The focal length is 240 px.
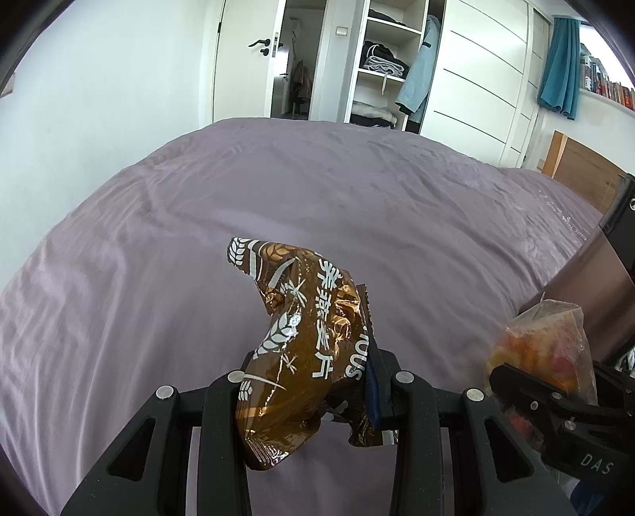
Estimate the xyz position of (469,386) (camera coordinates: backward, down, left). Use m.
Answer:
(-0.133, 0.083, -0.107)

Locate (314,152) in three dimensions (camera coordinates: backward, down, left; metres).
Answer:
(-0.462, -0.237, 0.007)

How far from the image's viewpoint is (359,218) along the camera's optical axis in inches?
10.87

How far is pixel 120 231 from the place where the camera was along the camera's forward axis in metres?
0.205

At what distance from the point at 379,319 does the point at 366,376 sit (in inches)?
3.63

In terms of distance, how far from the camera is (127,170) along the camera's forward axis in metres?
0.348

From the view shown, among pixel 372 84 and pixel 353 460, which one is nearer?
pixel 353 460

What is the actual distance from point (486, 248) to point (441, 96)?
4.214ft

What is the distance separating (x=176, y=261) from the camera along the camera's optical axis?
0.605ft

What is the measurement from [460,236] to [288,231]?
227 millimetres

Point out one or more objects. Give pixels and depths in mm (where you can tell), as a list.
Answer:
- open wardrobe (385, 67): 1004 mm
- brown packet (305, 337): 71 mm
- purple bedspread (198, 237): 212 mm
- white door (242, 59)
- forearm (599, 278)

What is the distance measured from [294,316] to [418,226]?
259 millimetres

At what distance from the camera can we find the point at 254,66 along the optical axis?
1028 millimetres

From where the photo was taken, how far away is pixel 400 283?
0.664 ft

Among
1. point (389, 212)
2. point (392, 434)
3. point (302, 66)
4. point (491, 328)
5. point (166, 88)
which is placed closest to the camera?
point (392, 434)

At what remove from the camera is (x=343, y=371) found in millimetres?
79

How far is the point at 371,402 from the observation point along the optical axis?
7.0cm

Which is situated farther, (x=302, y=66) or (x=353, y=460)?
(x=302, y=66)
